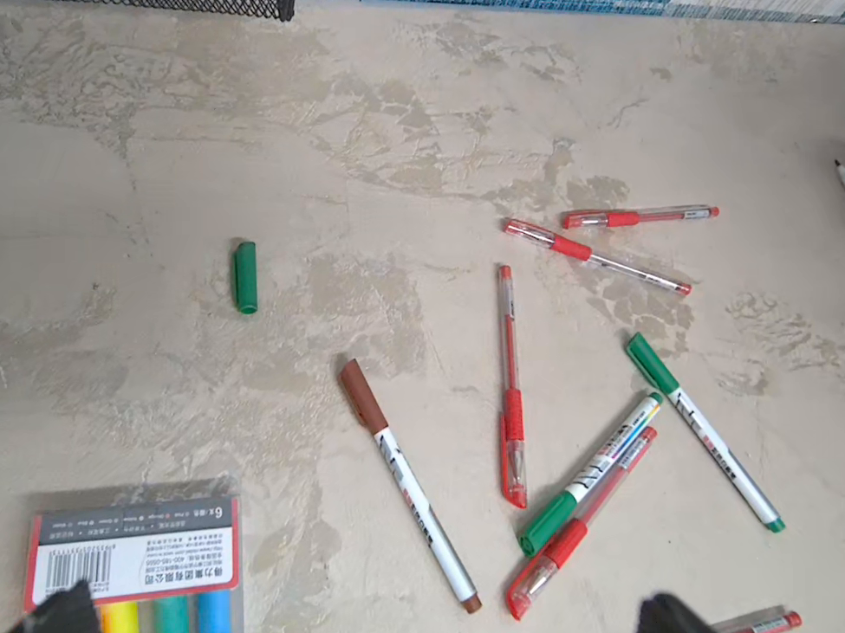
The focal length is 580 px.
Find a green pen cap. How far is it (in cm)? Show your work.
Pixel: (250, 248)
Edge pixels: (243, 242), (246, 314)
Span in the image = √((246 - 243)² + (314 - 242)²) = 72 px
Physical span ≈ 4.2 cm
Depth = focal length · physical span / span in the image = 580 · 4.2 / 72 = 33.8 cm
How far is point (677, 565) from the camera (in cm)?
34.6
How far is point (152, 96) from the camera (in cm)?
39.8
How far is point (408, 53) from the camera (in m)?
0.48
